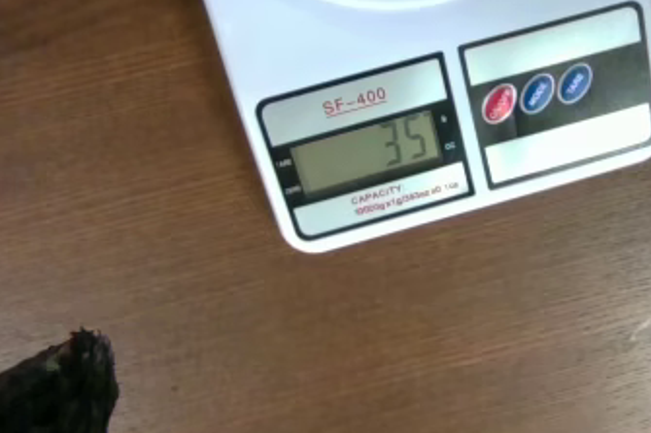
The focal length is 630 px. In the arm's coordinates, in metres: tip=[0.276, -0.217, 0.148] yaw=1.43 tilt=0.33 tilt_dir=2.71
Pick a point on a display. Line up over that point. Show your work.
Display: at (387, 146)
Going straight down, the gripper lands at: (380, 194)
Offset right in the picture ~ 0.003 m
Offset up in the picture ~ 0.018 m
Picture right, in the arm's axes = (cos(yaw), sin(yaw)) = (cos(1.43), sin(1.43)) = (0.140, 0.990)
Picture up, in the arm's axes = (-sin(yaw), cos(yaw)) = (-0.990, 0.140)
Move = offset right * picture right + offset up * picture up = 0.003 * (0.140, 0.990) + 0.018 * (-0.990, 0.140) = (-0.017, 0.005) m
Goal = tip + move = (0.276, -0.217) + (-0.017, 0.005) = (0.259, -0.212) m
Distance to move = sqrt((-0.017)**2 + 0.005**2) = 0.018 m
Lined up to begin with (within 0.02 m)? 0.018 < 0.02, so yes
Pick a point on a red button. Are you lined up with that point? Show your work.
Red button: at (500, 103)
Going straight down, the gripper lands at: (380, 194)
Offset right in the picture ~ 0.043 m
Offset up in the picture ~ 0.033 m
Picture right, in the arm's axes = (cos(yaw), sin(yaw)) = (cos(1.43), sin(1.43)) = (0.140, 0.990)
Picture up, in the arm's axes = (-sin(yaw), cos(yaw)) = (-0.990, 0.140)
Move = offset right * picture right + offset up * picture up = 0.043 * (0.140, 0.990) + 0.033 * (-0.990, 0.140) = (-0.027, 0.047) m
Goal = tip + move = (0.276, -0.217) + (-0.027, 0.047) = (0.249, -0.170) m
Distance to move = sqrt((-0.027)**2 + 0.047**2) = 0.054 m
Lined up (within 0.02 m)? 0.054 >= 0.02, so no
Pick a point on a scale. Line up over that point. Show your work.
Scale: at (447, 94)
Going straight down, the gripper lands at: (380, 194)
Offset right in the picture ~ 0.024 m
Offset up in the picture ~ 0.037 m
Picture right, in the arm's axes = (cos(yaw), sin(yaw)) = (cos(1.43), sin(1.43)) = (0.140, 0.990)
Picture up, in the arm's axes = (-sin(yaw), cos(yaw)) = (-0.990, 0.140)
Move = offset right * picture right + offset up * picture up = 0.024 * (0.140, 0.990) + 0.037 * (-0.990, 0.140) = (-0.033, 0.029) m
Goal = tip + move = (0.276, -0.217) + (-0.033, 0.029) = (0.243, -0.188) m
Distance to move = sqrt((-0.033)**2 + 0.029**2) = 0.044 m
Lined up to begin with (within 0.02 m)? 0.044 >= 0.02, so no
